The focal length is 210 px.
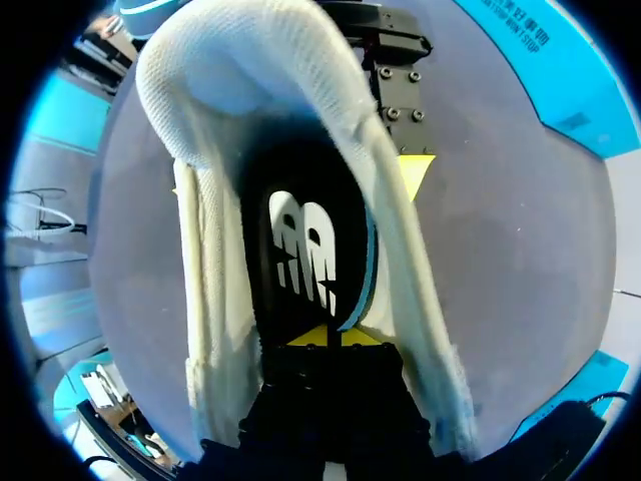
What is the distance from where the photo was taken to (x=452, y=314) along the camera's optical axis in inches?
5.13

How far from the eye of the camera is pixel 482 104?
0.400ft

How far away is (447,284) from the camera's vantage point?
13.0 centimetres

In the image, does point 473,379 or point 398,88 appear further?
point 473,379

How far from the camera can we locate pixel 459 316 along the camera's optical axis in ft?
0.43

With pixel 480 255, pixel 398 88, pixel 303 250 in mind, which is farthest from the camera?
pixel 480 255

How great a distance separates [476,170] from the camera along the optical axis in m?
0.13

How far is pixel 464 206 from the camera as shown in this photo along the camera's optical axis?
0.13 meters

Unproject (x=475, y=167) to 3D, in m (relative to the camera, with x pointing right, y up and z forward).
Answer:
(0.106, 0.059, 0.126)

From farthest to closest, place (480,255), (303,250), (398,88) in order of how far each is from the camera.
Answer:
1. (480,255)
2. (303,250)
3. (398,88)

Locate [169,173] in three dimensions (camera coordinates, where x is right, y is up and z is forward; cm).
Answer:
(-14.7, 6.5, 13.7)

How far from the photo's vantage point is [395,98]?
0.07 metres

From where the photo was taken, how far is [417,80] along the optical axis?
0.07m

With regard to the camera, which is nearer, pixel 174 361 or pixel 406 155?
pixel 406 155

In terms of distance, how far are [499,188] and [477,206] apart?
31 mm

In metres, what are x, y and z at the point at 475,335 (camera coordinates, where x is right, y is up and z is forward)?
(0.111, -0.070, 0.130)

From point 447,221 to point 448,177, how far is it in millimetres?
32

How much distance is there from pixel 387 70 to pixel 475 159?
10.4 centimetres

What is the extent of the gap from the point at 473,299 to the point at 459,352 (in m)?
0.04

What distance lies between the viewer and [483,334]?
0.424 ft

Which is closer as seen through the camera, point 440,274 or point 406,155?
point 406,155

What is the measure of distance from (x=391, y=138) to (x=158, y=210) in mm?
192

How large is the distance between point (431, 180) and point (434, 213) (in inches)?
0.90
